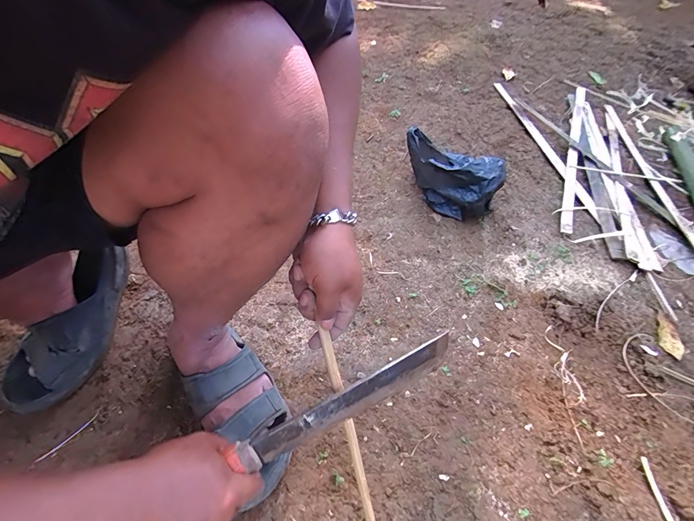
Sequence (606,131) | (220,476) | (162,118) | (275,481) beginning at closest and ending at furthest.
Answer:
(162,118) → (220,476) → (275,481) → (606,131)

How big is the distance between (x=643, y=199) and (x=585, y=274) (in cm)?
33.1

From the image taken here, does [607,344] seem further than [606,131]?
No

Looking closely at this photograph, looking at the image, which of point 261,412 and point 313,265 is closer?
point 313,265

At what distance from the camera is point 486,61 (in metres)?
1.182

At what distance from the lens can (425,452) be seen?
47.5 centimetres

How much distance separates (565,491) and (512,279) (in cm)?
35.1

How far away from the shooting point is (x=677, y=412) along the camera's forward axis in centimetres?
51.8

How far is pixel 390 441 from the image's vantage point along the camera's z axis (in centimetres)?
48.1

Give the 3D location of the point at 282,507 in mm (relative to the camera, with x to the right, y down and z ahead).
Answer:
(-82, 314, 425)

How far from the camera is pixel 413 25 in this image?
132.5 cm

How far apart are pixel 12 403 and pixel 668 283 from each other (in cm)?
111.8

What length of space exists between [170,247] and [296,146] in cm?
13.1

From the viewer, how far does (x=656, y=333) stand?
60.0 cm

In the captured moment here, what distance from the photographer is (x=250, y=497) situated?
325 millimetres

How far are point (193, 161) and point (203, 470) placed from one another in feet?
0.898

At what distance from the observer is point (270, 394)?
1.526 feet

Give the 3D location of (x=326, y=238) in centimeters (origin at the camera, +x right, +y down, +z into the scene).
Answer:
(-2.0, -2.1, 32.7)

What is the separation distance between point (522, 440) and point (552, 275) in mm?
341

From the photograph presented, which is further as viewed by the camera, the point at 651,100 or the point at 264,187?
the point at 651,100

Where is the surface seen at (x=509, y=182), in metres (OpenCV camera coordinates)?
(0.414, -0.197, 0.852)

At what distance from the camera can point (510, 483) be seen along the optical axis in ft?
1.479

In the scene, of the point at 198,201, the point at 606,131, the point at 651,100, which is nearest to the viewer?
the point at 198,201
